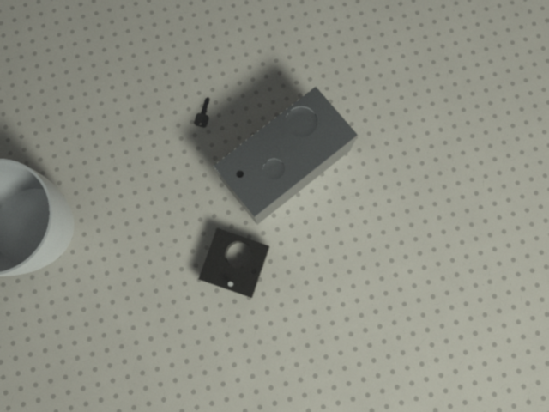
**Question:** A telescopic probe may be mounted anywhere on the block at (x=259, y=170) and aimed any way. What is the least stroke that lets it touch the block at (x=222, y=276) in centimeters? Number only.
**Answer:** 2.5

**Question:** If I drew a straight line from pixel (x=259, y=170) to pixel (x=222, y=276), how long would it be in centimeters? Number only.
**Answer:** 15.8

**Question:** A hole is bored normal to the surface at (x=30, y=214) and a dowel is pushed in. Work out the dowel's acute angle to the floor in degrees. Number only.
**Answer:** 90

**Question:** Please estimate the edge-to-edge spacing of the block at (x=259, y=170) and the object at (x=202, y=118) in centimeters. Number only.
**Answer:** 7.6

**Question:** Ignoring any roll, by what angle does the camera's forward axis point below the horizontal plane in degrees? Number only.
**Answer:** 80

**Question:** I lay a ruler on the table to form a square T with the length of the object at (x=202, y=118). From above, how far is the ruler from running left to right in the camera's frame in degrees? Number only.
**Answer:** 19

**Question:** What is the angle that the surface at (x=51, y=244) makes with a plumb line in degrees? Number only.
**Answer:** 2

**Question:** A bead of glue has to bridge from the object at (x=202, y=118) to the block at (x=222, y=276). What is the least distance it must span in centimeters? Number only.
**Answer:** 15.7

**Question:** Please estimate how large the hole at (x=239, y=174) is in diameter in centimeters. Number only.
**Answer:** 1.0

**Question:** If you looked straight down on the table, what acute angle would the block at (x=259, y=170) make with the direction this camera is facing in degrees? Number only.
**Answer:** 55

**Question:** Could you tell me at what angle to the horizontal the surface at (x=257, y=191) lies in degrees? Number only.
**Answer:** 0

